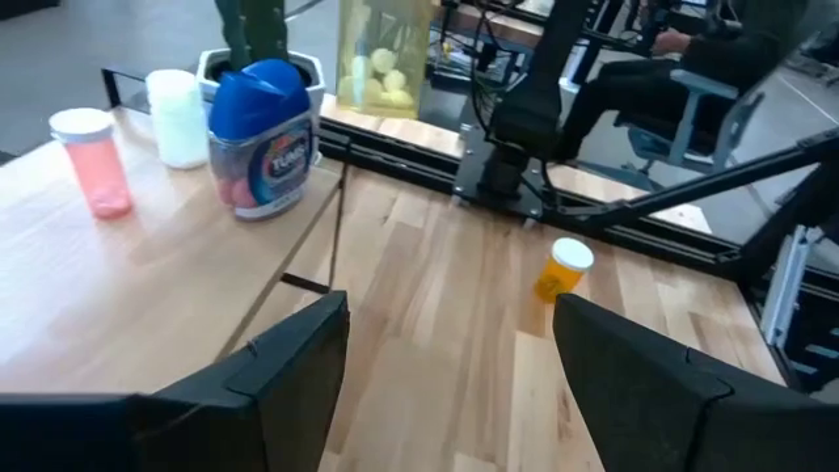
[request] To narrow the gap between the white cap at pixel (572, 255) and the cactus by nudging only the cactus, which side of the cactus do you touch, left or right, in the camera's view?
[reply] left
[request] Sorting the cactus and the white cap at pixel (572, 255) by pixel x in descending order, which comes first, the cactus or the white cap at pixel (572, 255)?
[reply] the white cap
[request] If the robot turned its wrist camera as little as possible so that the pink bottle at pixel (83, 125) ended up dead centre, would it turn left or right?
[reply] left
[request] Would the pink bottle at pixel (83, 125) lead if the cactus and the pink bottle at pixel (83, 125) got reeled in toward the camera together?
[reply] yes
